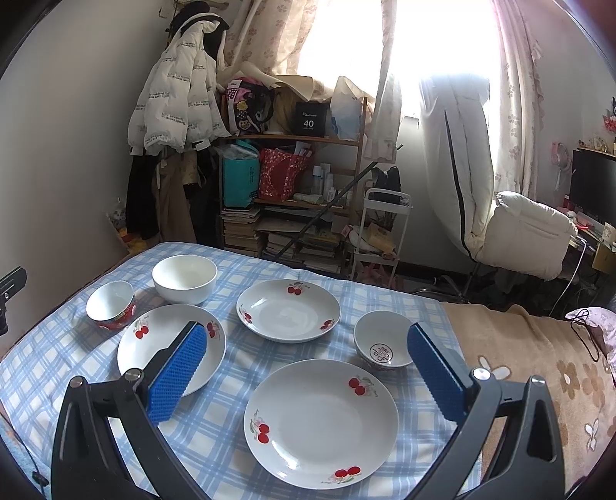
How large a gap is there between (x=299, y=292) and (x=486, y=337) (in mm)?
430

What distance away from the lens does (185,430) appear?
20.8 cm

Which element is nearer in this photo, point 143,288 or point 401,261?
point 143,288

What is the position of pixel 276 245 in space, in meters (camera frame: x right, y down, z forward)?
(-0.161, -0.050, 1.231)

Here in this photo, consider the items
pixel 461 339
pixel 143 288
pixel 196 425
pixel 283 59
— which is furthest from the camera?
pixel 283 59

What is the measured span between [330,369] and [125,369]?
309 mm

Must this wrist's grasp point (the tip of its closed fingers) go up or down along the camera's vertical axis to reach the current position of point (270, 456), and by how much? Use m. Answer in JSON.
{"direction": "down", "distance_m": 0.192}

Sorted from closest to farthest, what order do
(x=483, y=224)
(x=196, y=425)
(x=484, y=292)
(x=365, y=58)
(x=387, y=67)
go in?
1. (x=196, y=425)
2. (x=483, y=224)
3. (x=387, y=67)
4. (x=365, y=58)
5. (x=484, y=292)

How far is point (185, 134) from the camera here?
2.653ft

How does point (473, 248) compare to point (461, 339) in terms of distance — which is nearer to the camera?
point (461, 339)

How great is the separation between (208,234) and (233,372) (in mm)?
1104

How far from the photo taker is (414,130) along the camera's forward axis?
3.451ft

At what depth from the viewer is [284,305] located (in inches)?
18.27

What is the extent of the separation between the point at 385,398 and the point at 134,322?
1.347ft

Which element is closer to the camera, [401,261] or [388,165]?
[388,165]

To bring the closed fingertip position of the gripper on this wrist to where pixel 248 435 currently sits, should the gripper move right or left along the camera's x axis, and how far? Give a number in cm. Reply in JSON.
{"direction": "left", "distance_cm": 6.8}

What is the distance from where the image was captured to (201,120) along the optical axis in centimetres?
86.0

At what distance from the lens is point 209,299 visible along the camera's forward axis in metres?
0.45

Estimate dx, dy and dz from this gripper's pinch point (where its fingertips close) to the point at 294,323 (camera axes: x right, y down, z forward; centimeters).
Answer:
(-2.4, 8.7, 28.6)

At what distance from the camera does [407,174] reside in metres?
1.19

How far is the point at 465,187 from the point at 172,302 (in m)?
0.85

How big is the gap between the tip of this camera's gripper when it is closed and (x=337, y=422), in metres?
0.22

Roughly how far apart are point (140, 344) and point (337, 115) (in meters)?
1.09

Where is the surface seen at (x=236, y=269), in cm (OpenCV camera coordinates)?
(-17.1, 3.5, 55.6)

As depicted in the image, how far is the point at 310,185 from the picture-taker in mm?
1177

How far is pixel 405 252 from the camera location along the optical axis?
4.592ft

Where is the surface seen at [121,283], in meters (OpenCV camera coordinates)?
(-0.368, 0.056, 0.363)
